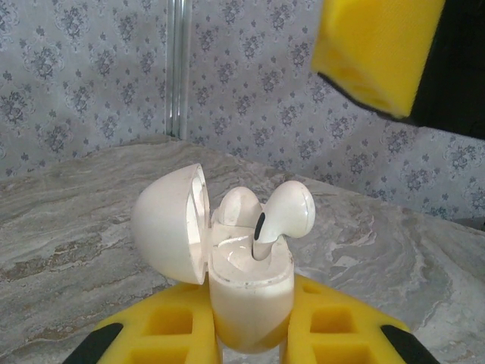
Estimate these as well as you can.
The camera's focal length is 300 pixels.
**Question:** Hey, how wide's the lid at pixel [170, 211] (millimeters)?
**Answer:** Approximately 17 millimeters.

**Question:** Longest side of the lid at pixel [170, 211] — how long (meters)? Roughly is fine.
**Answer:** About 0.02 meters, I think.

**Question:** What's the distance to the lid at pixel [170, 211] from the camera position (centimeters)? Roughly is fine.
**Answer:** Depth: 6 centimeters.

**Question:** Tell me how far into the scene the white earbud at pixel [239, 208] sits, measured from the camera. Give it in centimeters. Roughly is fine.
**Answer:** That's 7 centimeters.

